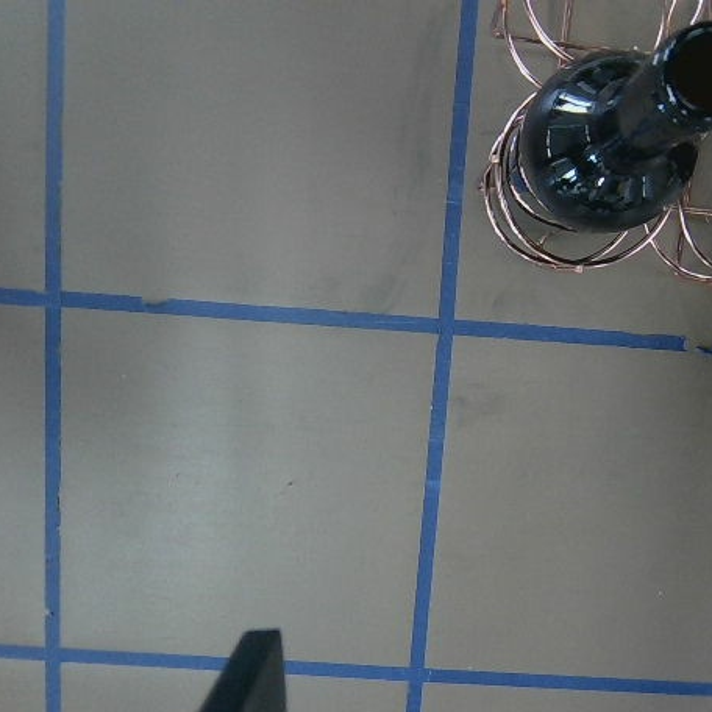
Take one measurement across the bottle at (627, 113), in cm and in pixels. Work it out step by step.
Real size: about 6.3 cm
Endpoints: (563, 69), (696, 160)
Apparent size = sqrt((696 - 563)^2 + (160 - 69)^2) = 161 px
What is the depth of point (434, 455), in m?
0.470
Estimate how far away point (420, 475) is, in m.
0.471
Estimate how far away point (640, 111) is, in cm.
21.8
